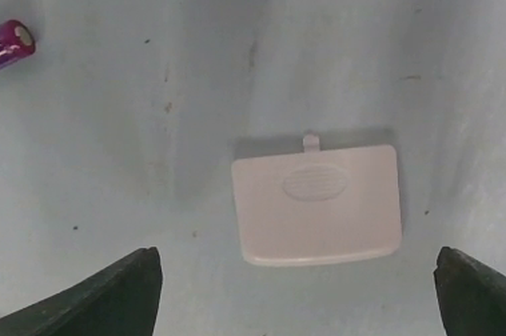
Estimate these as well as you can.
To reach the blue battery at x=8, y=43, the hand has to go left.
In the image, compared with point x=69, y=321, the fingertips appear higher.
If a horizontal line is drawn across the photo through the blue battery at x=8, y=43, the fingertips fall below it.
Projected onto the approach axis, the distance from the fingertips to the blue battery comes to 42 millimetres.
